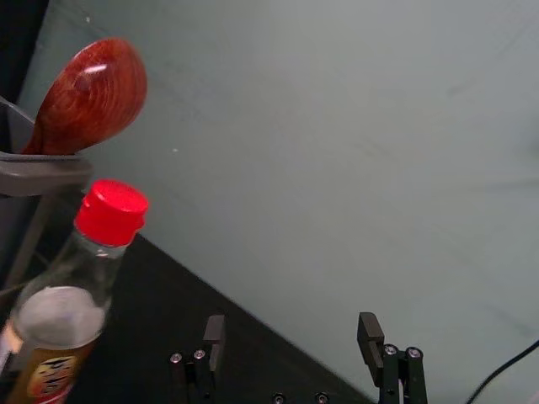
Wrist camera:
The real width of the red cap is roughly 3.0cm.
